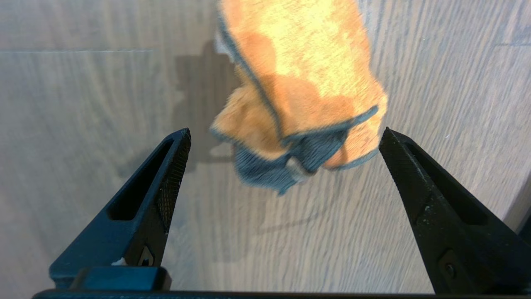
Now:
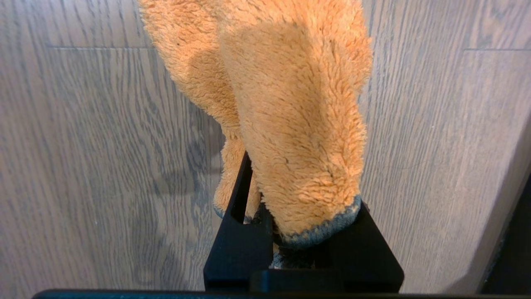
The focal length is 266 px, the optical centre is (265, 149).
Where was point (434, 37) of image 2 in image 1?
[459, 31]
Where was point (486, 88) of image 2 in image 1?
[515, 91]
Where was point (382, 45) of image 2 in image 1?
[394, 41]
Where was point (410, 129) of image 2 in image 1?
[420, 139]
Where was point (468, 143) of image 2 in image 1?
[486, 153]
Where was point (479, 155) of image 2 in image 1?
[496, 166]
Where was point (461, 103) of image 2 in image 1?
[483, 109]
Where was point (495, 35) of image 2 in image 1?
out of view
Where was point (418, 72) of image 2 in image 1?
[435, 73]
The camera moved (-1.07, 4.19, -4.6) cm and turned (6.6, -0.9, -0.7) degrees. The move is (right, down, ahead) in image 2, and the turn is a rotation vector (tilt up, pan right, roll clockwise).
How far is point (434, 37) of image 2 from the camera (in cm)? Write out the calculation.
Match in image 1: (459, 31)
Lens distortion: small
With the camera's turn undone = (459, 31) rotated by (-6.6, 0.9, 0.7) degrees = (458, 67)
Disparity in y = 67 - 37 = 30 px
Pixels from centre = 67 - 149 = -82 px
Depth = (focal length * move down - pixels from centre * move ahead) / disparity = (266 * 4.19 - (-82) * (-4.6)) / 30 = (1114.54 - 377.2) / 30 = 737.34 / 30 = 24.6 cm
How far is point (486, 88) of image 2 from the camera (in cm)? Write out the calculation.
Match in image 1: (515, 91)
Lens distortion: too large to triangulate
Depth by eye: about 26.8 cm
